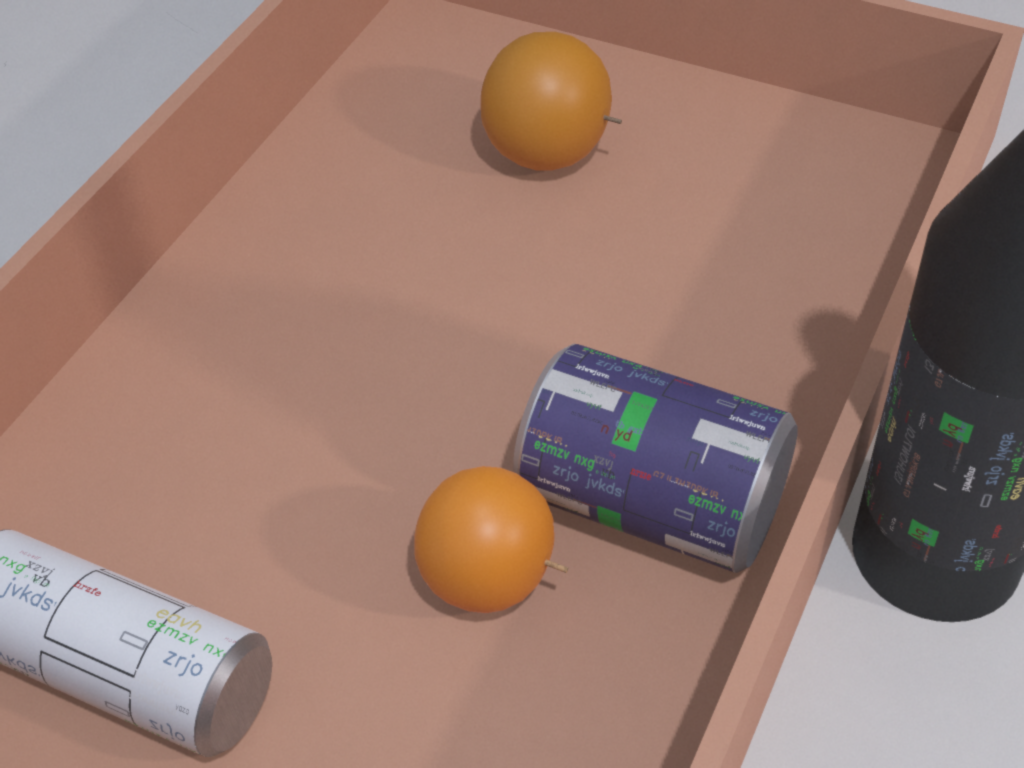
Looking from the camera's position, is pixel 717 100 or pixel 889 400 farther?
pixel 717 100

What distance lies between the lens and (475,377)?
747mm

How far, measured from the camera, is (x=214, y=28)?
0.956m

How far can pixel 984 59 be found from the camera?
82.1cm

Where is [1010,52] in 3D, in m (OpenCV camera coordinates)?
(0.268, -0.178, 0.794)

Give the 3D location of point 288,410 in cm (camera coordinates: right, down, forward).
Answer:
(-11.1, 1.3, 73.6)

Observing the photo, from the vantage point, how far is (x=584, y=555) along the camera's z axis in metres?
0.674

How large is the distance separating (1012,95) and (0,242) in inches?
23.55

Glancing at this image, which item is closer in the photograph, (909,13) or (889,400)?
(889,400)

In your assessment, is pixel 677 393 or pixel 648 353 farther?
pixel 648 353

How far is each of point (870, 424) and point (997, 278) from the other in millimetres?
174

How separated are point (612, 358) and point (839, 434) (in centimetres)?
10.6

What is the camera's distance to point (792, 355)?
751 mm

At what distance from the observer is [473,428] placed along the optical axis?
0.725 m

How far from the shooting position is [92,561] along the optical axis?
2.227 ft

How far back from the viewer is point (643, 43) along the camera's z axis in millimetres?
917

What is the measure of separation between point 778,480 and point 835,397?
100 mm

